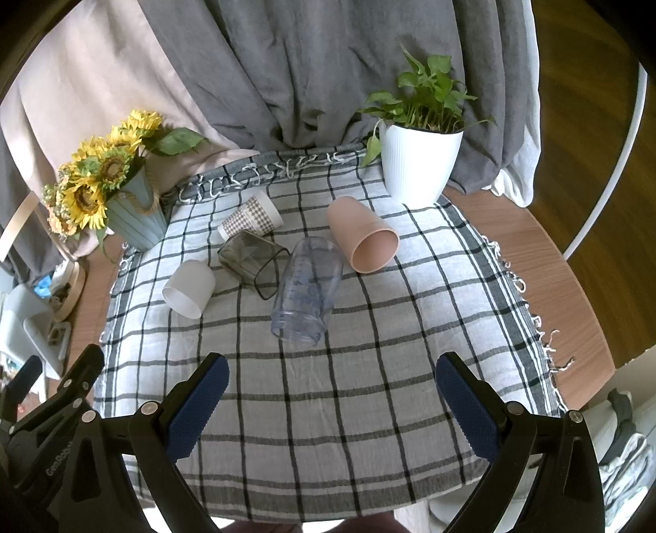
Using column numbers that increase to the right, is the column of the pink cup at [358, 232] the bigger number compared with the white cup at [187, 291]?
Yes
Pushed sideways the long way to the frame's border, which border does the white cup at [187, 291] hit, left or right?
Right
